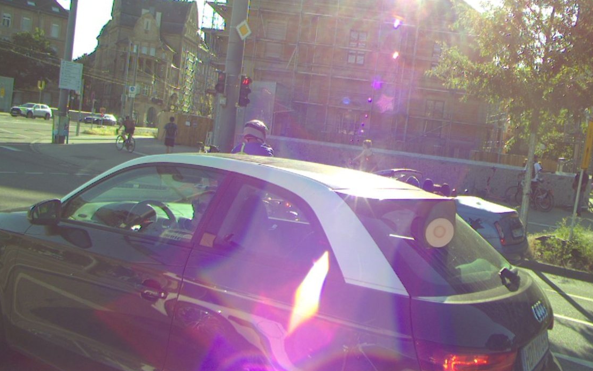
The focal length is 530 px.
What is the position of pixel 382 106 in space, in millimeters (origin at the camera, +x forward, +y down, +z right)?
(37285, -5501, 6276)

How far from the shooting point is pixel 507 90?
10.2 m

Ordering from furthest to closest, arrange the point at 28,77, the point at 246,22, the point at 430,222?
the point at 28,77 > the point at 246,22 > the point at 430,222

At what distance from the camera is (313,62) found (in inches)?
1508

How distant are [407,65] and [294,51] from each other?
8279mm

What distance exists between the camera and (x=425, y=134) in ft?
125

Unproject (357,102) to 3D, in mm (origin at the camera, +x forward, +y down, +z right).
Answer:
(37709, -5777, 4465)

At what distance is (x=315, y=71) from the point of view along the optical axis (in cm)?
3769

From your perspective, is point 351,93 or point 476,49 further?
point 351,93

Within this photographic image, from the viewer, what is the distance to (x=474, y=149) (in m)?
37.4

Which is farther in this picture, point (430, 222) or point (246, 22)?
point (246, 22)

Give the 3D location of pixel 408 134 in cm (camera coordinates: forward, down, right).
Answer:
(3795, -358, 830)

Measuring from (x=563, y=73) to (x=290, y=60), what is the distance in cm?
2955

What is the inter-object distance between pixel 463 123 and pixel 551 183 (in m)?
17.7

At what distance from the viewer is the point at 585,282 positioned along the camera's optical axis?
8277 mm

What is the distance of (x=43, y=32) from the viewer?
80063 millimetres

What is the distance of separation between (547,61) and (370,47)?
29597mm

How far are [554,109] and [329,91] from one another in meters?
28.8

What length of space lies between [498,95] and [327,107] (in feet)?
90.6

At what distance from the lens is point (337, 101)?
37645 millimetres

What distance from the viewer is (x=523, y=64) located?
958 centimetres

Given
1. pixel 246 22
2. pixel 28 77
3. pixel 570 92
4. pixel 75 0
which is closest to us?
pixel 570 92

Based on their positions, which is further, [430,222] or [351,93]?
[351,93]
